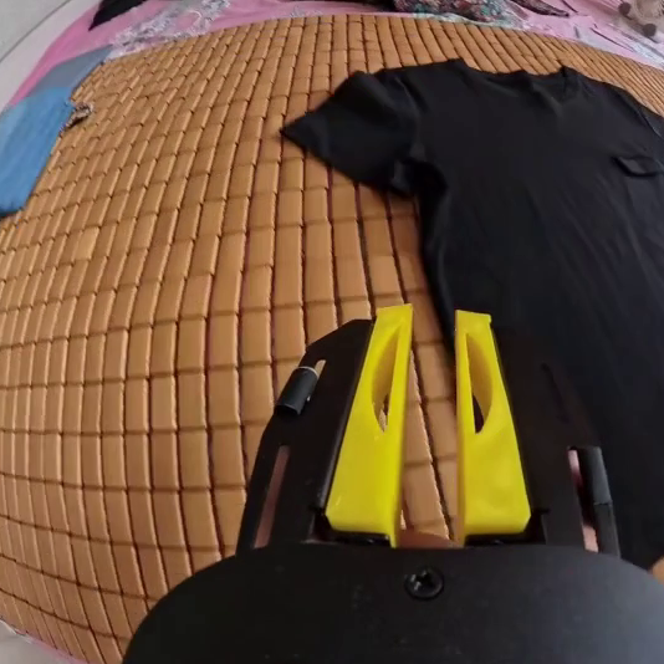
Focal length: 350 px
Operator: Compare the depth of the spot at <592, 86> and the spot at <205, 50>. Which is farther?
A. the spot at <592, 86>
B. the spot at <205, 50>
Robot: B. the spot at <205, 50>
Operator: Compare the depth of the spot at <417, 25> and the spot at <277, 220>. Which is farther?
A. the spot at <417, 25>
B. the spot at <277, 220>
Robot: A. the spot at <417, 25>
Operator: Compare the depth of the spot at <410, 46> and the spot at <488, 580>. Which is farther?
A. the spot at <410, 46>
B. the spot at <488, 580>
Robot: A. the spot at <410, 46>
Operator: Give me the range from the camera to the spot at <275, 18>.
A. 498 millimetres
B. 1823 millimetres
C. 953 millimetres
D. 3487 millimetres
Robot: A. 498 millimetres
Operator: Any idea how far the spot at <417, 25> is from the spot at <205, 50>?
A. 368 millimetres
B. 41 millimetres
C. 85 millimetres
D. 177 millimetres
Robot: A. 368 millimetres
Operator: Can you measure the spot at <488, 580> to the spot at <410, 46>?
A. 617 millimetres
B. 1316 millimetres
Robot: A. 617 millimetres
